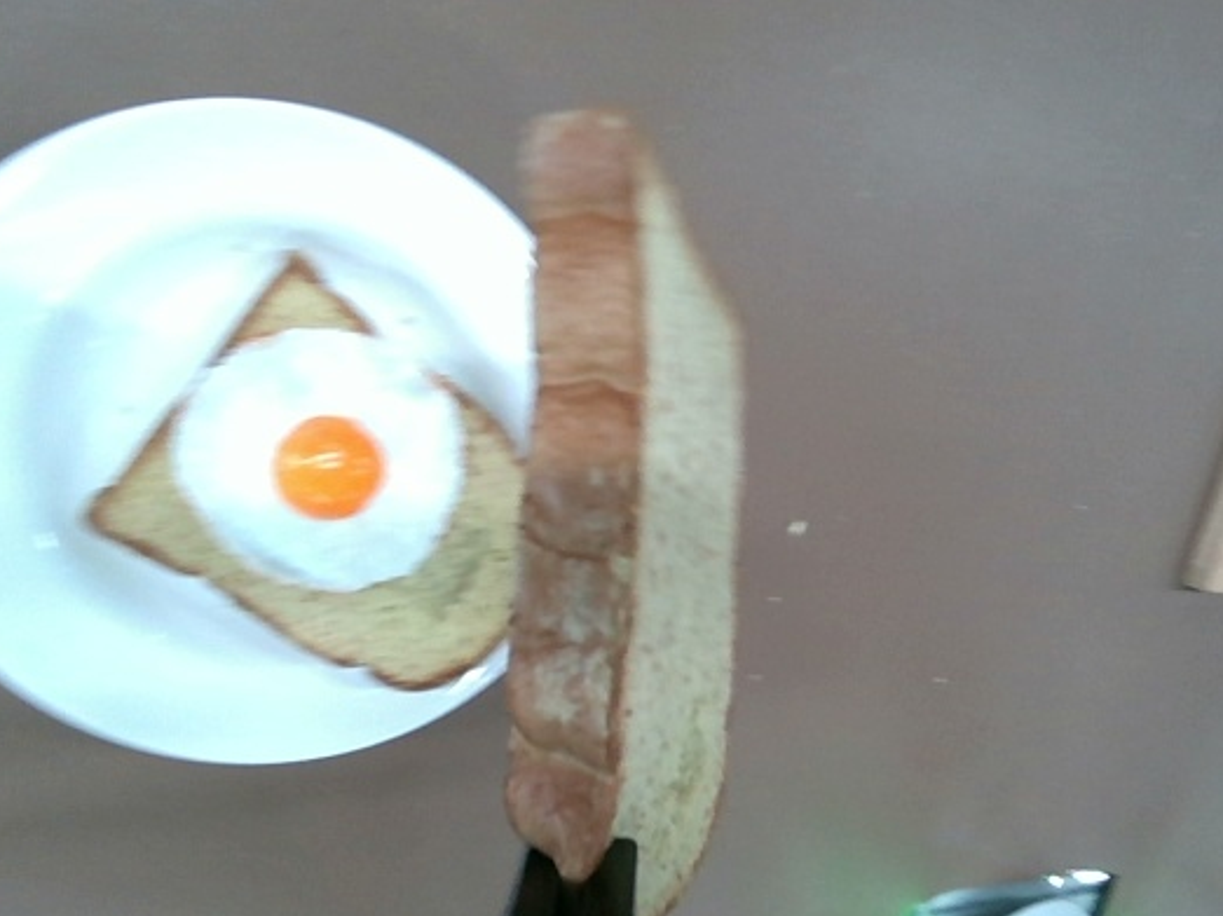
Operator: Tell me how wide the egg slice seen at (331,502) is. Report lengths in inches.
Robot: 3.6 inches
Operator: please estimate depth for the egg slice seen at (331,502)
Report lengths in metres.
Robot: 0.309 metres
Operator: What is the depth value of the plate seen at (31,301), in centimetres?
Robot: 26.9 centimetres
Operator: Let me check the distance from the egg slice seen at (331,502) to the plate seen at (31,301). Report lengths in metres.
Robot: 0.104 metres
